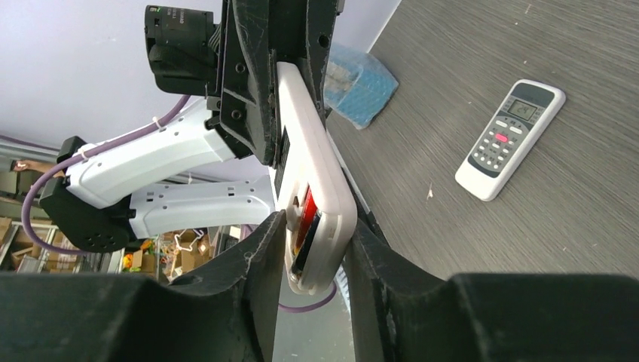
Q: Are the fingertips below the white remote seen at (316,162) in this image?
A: Yes.
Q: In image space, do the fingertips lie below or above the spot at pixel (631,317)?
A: Above.
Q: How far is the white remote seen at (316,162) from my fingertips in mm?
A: 36 millimetres.
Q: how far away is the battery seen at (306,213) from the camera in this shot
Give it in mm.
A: 123 millimetres.
